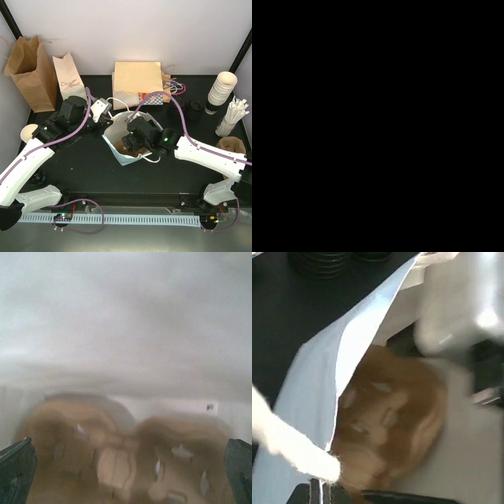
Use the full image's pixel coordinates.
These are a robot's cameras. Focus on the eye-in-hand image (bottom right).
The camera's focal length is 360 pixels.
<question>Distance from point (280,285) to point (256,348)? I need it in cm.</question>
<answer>About 10.7 centimetres</answer>
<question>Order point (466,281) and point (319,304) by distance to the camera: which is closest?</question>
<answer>Point (466,281)</answer>
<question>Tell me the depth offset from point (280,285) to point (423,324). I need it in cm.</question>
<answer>About -35.2 centimetres</answer>
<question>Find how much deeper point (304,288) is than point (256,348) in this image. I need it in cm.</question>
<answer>About 6.6 centimetres</answer>
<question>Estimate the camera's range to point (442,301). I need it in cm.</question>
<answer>About 11.5 centimetres</answer>
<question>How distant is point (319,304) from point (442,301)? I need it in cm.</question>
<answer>About 38.5 centimetres</answer>
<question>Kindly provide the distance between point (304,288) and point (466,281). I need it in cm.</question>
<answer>About 40.7 centimetres</answer>
